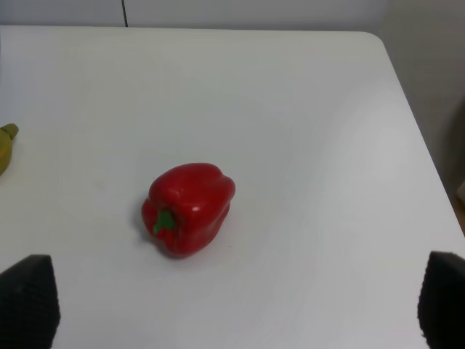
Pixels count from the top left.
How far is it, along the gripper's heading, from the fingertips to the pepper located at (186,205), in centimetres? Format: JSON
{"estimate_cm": 24}

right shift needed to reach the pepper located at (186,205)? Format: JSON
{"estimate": false}

